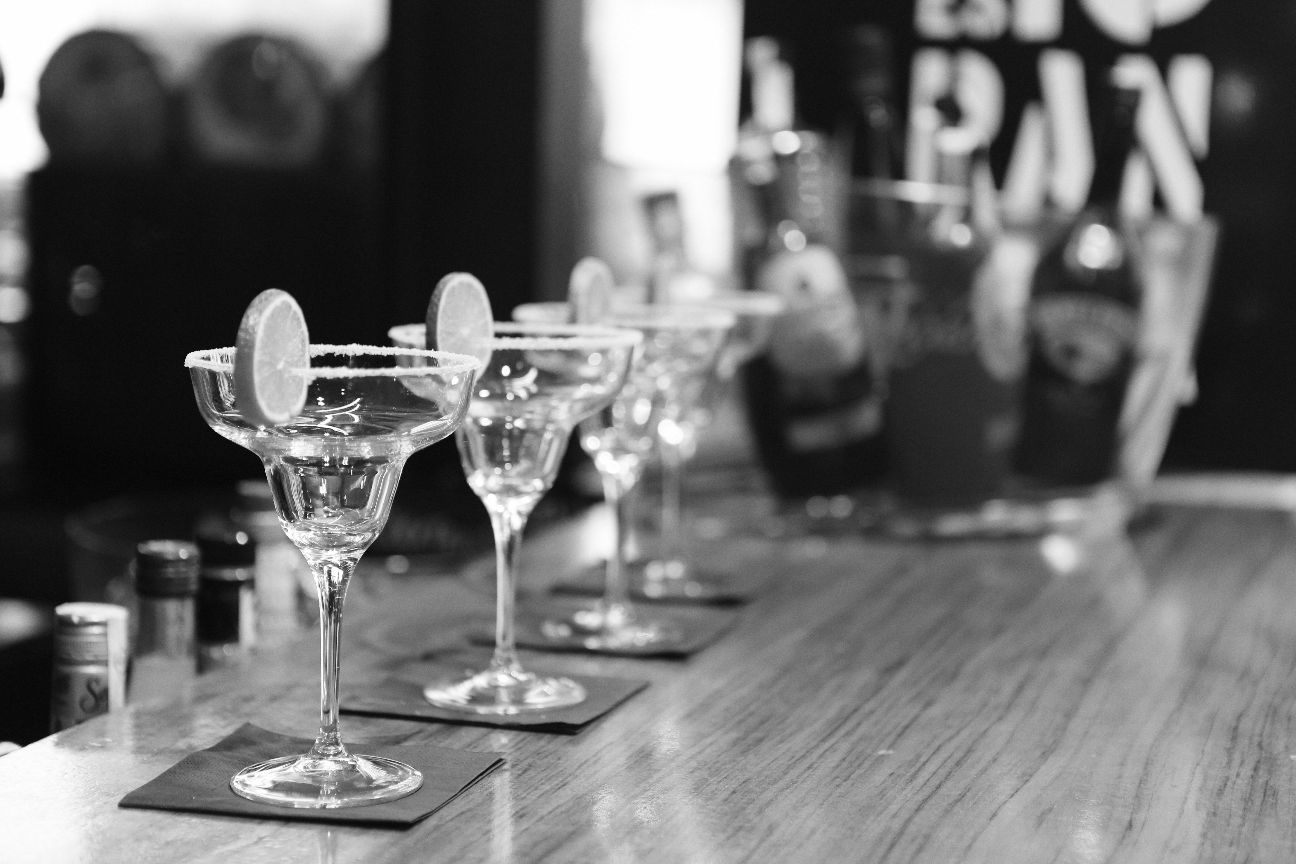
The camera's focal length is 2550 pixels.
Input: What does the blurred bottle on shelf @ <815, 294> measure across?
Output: About 0.066 meters.
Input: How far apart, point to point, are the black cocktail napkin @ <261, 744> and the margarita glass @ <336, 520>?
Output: About 0.123 meters.
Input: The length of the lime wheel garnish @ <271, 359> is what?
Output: About 0.048 meters.
